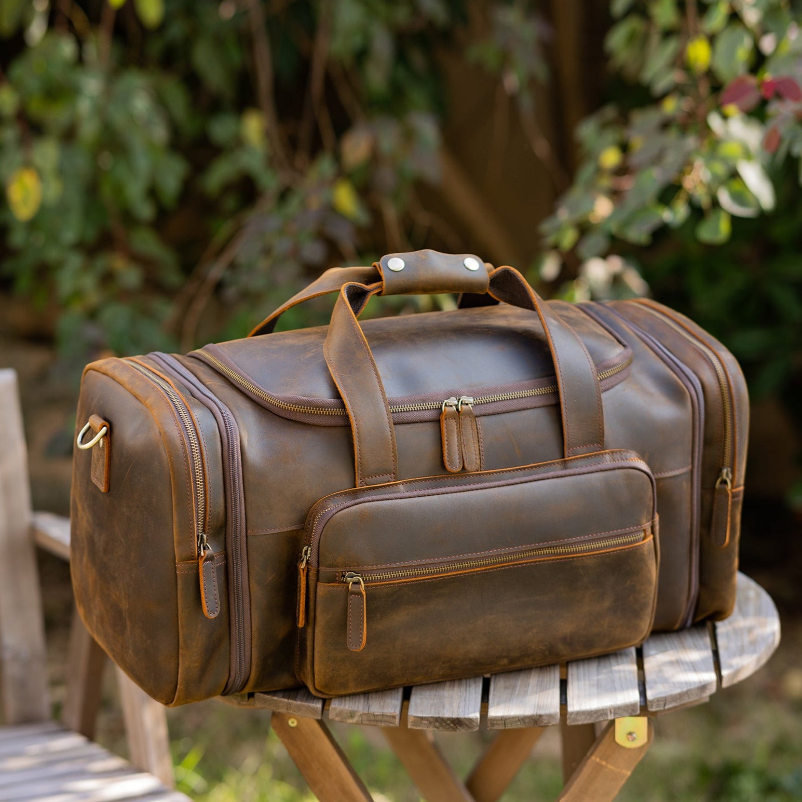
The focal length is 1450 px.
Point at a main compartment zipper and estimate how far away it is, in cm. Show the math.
Location: (394, 407)
Edges: (195, 353), (628, 366)
Span in the image = sqrt((628 - 195)^2 + (366 - 353)^2) = 433 px
Physical span: about 34.1 cm
Distance = focal length * physical span / span in the image = 1450 * 34.1 / 433 = 114.2 cm
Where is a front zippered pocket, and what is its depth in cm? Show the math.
Location: (475, 573)
Edges: (297, 612), (653, 532)
Span in the image = sqrt((653 - 297)^2 + (612 - 532)^2) = 365 px
Physical span: about 28.8 cm
Distance = focal length * physical span / span in the image = 1450 * 28.8 / 365 = 114.4 cm
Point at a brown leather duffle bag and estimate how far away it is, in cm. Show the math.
Location: (408, 487)
Edges: (76, 535), (745, 444)
Span in the image = sqrt((745 - 76)^2 + (535 - 444)^2) = 675 px
Physical span: about 53.3 cm
Distance = focal length * physical span / span in the image = 1450 * 53.3 / 675 = 114.5 cm
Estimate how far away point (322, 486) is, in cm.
111.8
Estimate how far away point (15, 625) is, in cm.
149.4
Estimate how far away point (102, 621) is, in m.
1.15
